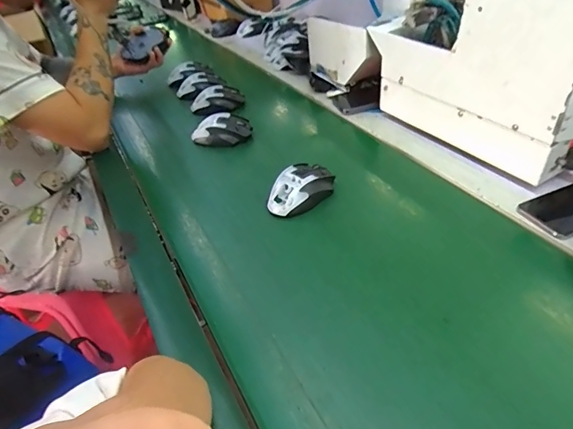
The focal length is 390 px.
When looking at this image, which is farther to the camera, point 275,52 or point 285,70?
point 275,52

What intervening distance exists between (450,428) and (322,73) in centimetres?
77.8

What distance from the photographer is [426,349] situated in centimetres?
40.3

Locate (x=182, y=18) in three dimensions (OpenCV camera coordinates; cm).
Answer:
(-47.2, -89.4, 178.5)

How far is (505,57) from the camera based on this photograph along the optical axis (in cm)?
51.4

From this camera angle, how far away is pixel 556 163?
1.759 feet

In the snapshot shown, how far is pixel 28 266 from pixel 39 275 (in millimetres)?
29

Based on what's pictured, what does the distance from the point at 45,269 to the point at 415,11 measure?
890 millimetres

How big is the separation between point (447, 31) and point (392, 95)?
13.6 centimetres

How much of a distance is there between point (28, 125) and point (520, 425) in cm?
80.0

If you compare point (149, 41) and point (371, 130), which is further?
point (149, 41)

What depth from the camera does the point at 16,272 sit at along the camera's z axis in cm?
83.4

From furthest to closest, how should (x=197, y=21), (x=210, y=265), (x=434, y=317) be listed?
1. (x=197, y=21)
2. (x=210, y=265)
3. (x=434, y=317)

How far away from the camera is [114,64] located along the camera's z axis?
0.988 metres

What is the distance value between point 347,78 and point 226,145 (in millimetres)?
305

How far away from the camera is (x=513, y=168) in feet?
1.845

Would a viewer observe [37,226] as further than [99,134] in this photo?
Yes

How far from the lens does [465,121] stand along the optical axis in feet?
1.986

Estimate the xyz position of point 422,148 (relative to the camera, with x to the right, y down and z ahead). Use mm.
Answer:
(231, -112, 670)

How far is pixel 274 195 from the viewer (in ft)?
1.930

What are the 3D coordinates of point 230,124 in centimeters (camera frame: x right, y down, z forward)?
(-10.8, -17.5, 76.3)

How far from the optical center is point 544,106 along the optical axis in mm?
491

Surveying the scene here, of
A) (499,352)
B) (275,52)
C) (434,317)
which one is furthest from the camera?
(275,52)
